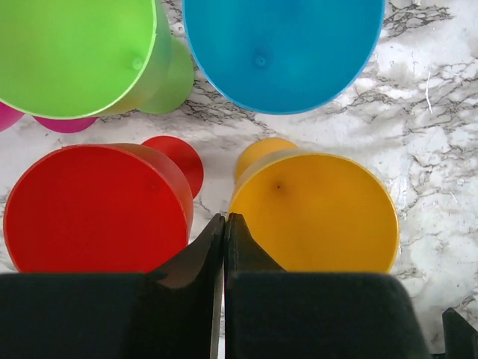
How far must the arm move sideways so the gripper is aligned with the red cup @ [93, 207]?
A. left 7.4 centimetres
B. right 7.4 centimetres
-> A. left 7.4 centimetres
Forward distance along the approach axis, fingertips to the red cup @ [93, 207]?
A. 2.3 centimetres
B. 1.1 centimetres
C. 4.7 centimetres
-> B. 1.1 centimetres
